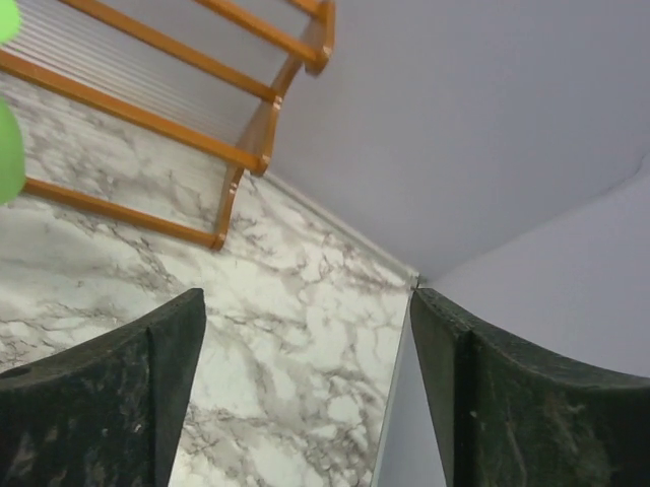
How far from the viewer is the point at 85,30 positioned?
0.47 m

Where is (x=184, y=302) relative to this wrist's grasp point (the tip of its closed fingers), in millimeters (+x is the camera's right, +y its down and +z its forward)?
(-38, 0, -23)

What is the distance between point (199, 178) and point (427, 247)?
41.1 centimetres

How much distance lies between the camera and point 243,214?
62.8cm

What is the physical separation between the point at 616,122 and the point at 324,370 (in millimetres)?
497

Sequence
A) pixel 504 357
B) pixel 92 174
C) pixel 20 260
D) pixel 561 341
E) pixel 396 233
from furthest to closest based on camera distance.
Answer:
pixel 396 233
pixel 92 174
pixel 561 341
pixel 20 260
pixel 504 357

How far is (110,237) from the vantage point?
0.50 meters

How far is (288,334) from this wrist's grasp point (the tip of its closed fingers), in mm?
448

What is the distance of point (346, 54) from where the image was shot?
1.667ft

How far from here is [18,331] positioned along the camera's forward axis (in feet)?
1.36

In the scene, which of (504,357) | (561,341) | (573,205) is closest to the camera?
(504,357)

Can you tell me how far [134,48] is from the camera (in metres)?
0.49

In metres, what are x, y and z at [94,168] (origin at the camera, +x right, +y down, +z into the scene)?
(-0.310, -0.102, 0.530)

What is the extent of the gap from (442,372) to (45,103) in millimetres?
627

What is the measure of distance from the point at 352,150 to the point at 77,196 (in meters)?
0.38

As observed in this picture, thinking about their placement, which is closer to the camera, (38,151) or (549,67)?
(549,67)

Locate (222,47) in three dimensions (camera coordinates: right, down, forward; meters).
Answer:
(-0.132, -0.252, 0.504)

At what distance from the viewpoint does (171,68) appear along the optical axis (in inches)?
20.17

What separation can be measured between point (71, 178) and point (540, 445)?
0.59 m

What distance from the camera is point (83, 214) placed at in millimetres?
499

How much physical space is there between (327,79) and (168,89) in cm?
22.0

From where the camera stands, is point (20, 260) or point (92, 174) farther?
point (92, 174)

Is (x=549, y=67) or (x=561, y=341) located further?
(x=561, y=341)

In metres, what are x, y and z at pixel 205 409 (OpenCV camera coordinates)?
(-0.146, 0.198, 0.480)

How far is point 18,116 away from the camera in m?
0.51

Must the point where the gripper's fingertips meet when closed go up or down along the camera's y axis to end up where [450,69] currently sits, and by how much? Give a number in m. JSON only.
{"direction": "up", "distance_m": 0.233}

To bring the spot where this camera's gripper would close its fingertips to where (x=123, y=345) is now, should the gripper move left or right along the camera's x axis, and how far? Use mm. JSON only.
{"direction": "left", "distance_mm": 40}
